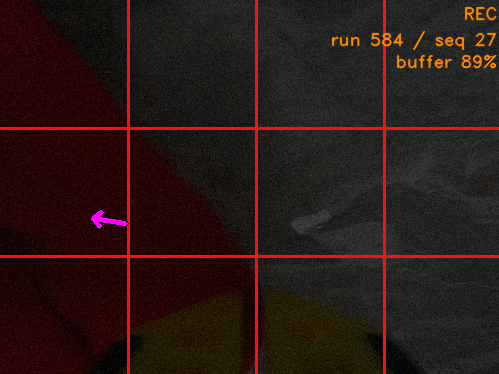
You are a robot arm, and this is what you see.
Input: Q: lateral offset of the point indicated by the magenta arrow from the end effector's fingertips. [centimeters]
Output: 4.8 to the left
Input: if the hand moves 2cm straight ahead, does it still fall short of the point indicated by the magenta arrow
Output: no
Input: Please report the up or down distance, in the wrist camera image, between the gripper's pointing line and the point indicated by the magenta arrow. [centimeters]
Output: 2.4 up
